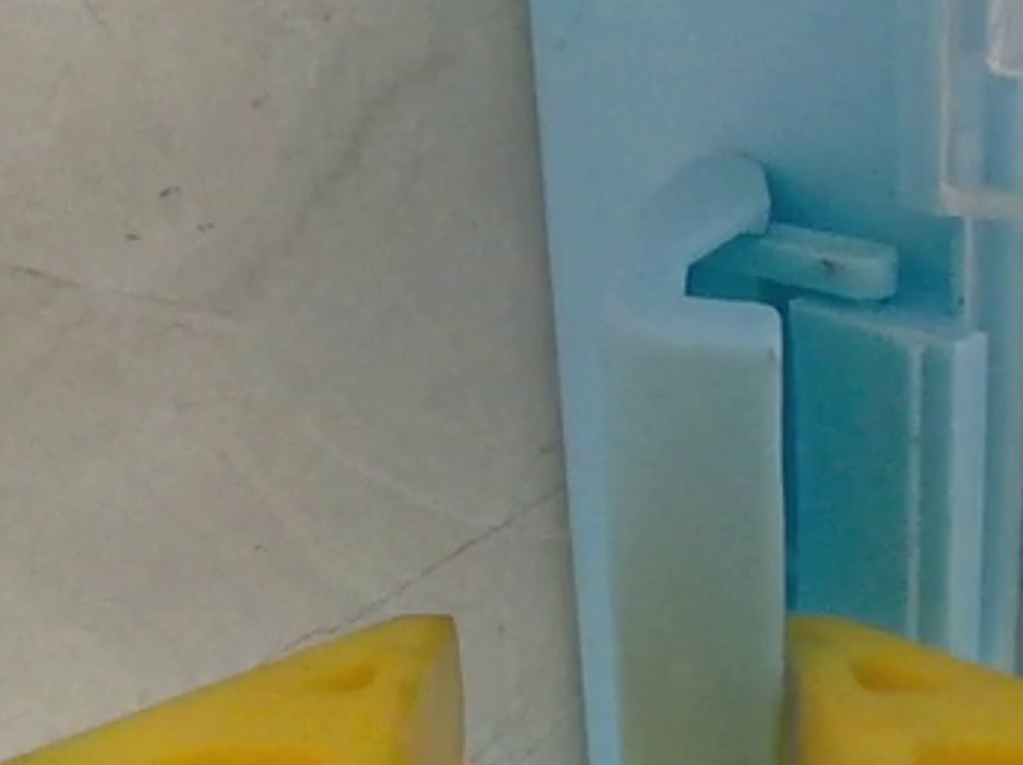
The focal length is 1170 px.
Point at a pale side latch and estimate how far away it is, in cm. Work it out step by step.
Location: (698, 624)
Edge pixels: (611, 551), (783, 549)
Size in the image = sqrt((783 - 611)^2 + (551 - 549)^2) = 172 px
Real size: about 1.2 cm
Depth = focal length * real size / size in the image = 1170 * 1.2 / 172 = 8.2 cm
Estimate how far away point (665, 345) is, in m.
0.075
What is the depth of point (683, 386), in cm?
7.6
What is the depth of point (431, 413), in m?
0.146
